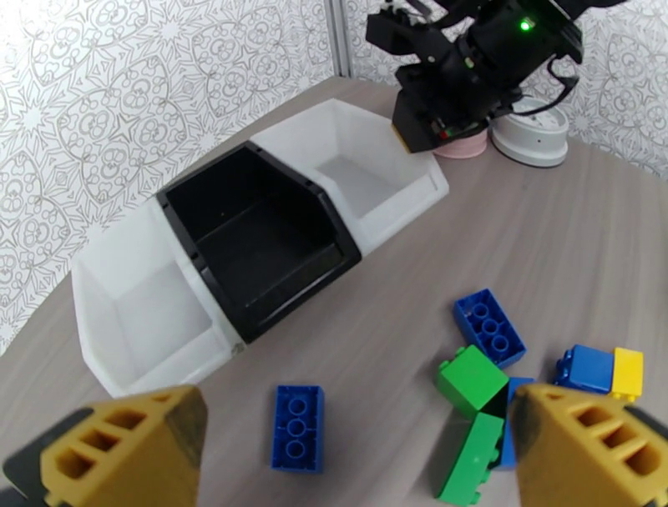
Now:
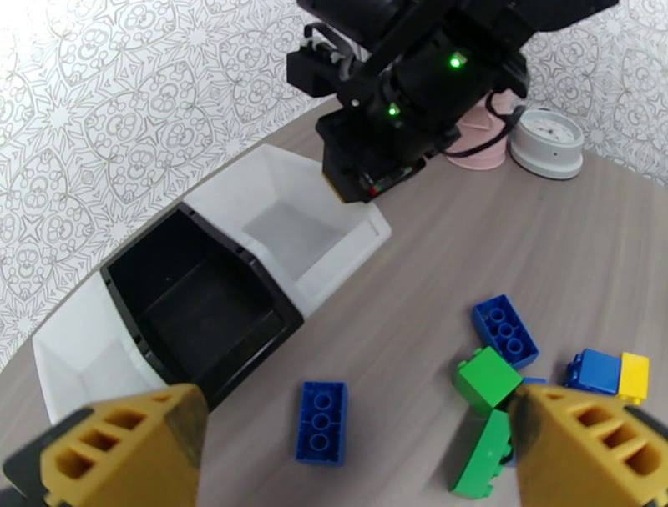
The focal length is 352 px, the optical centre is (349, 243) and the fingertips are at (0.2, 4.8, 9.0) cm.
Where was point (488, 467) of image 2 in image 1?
[474, 473]
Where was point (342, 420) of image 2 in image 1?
[319, 426]
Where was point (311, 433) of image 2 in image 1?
[287, 440]
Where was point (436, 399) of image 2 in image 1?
[417, 402]
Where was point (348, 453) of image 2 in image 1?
[327, 459]
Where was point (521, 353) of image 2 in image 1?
[507, 350]
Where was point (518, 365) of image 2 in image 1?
[504, 364]
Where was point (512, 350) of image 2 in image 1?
[497, 348]
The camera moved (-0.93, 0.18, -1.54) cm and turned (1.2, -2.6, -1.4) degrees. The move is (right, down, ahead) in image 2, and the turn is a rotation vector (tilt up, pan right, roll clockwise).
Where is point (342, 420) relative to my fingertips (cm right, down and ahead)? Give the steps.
Same point in image 1: (319, 426)
Lens distortion: too large to triangulate
Depth ≈ 22.0 cm
Right of the camera ≈ -0.5 cm
Down from the camera ≈ 12.4 cm
Offset = (right, down, depth) - fingertips = (-0.5, 12.4, 22.0) - (0.2, 4.8, 9.0) = (-0.7, 7.6, 13.0) cm
Between the fingers? no
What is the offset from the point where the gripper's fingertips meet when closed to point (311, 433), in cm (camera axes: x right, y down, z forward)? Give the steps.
Same point in image 1: (287, 440)
Lens distortion: too large to triangulate
Depth ≈ 22.3 cm
Right of the camera ≈ -2.7 cm
Down from the camera ≈ 13.8 cm
Offset = (right, down, depth) - fingertips = (-2.7, 13.8, 22.3) - (0.2, 4.8, 9.0) = (-2.9, 9.0, 13.3) cm
Between the fingers? no
